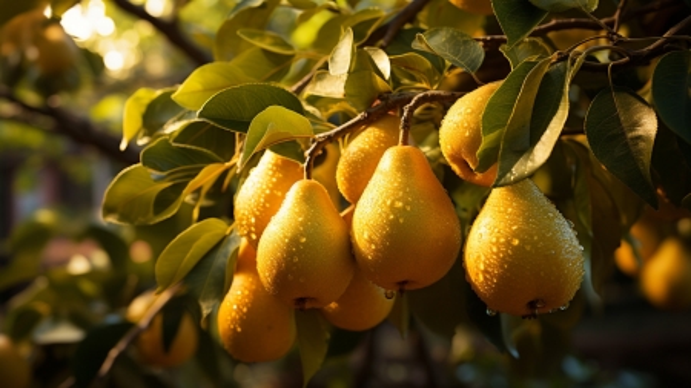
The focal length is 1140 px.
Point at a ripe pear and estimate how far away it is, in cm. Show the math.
Pixel: (404, 224)
Opposite edges: (403, 146), (406, 289)
Apparent size = √((406 - 403)² + (289 - 146)²) = 143 px
Real size ≈ 9.1 cm
Depth = focal length × real size / apparent size = 1140 × 9.1 / 143 = 72.5 cm
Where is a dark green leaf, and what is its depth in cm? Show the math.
Pixel: (535, 126)
Opposite edges: (509, 183), (562, 63)
Apparent size = √((562 - 509)² + (183 - 63)²) = 131 px
Real size ≈ 7.9 cm
Depth = focal length × real size / apparent size = 1140 × 7.9 / 131 = 68.7 cm
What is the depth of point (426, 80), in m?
0.82
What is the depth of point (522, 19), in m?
0.72
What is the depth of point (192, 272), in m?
0.89
